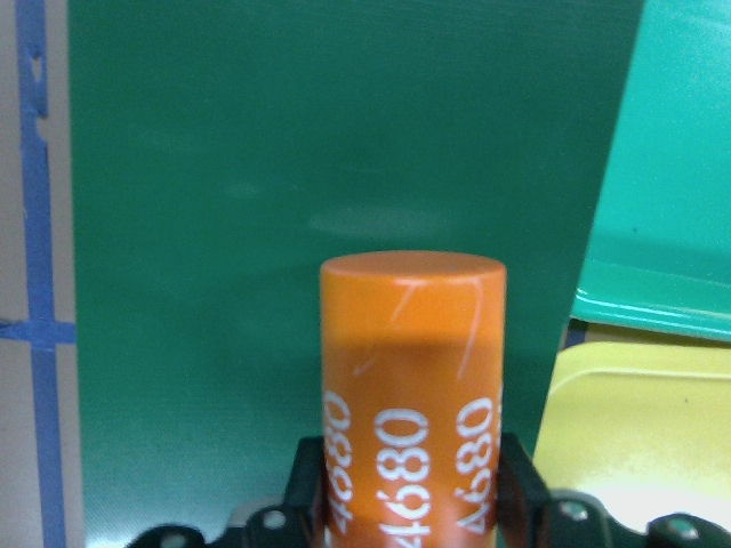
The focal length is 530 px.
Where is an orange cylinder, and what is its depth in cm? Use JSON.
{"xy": [415, 319], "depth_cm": 11.5}
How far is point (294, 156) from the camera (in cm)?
14.6
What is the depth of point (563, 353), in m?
0.221
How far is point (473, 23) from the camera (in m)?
0.142
